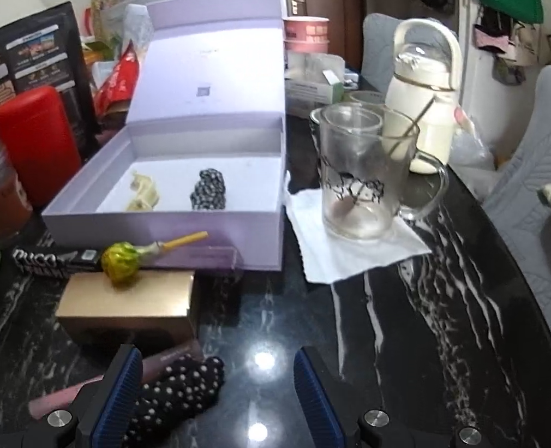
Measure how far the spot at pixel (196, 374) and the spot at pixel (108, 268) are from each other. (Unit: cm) Roughly 9 centimetres.
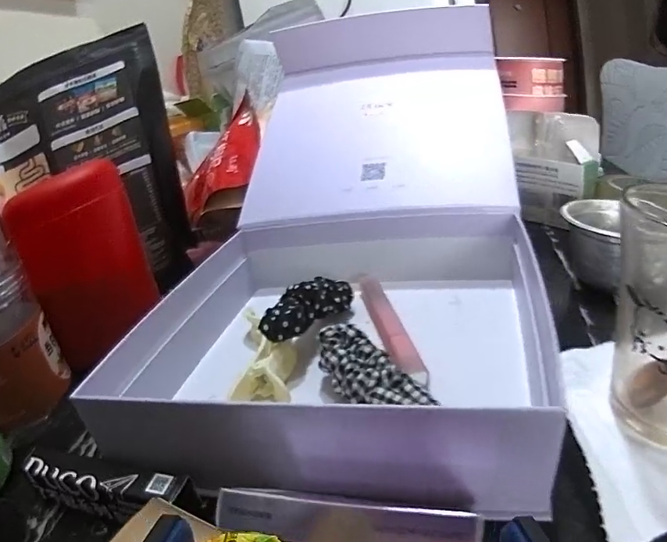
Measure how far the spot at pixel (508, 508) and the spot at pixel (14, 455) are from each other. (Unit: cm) Roughly 31 centimetres.
